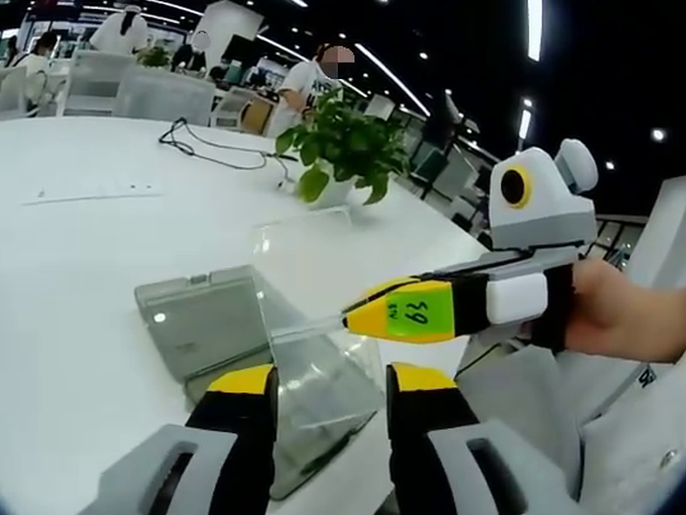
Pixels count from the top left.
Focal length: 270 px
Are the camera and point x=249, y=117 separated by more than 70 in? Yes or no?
yes
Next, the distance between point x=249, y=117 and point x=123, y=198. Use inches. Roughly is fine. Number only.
170
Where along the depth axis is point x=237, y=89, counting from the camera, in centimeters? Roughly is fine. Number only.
219
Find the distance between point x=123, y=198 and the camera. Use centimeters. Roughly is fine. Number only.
34
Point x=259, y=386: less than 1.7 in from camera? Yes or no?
no
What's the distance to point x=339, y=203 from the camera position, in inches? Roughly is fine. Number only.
29
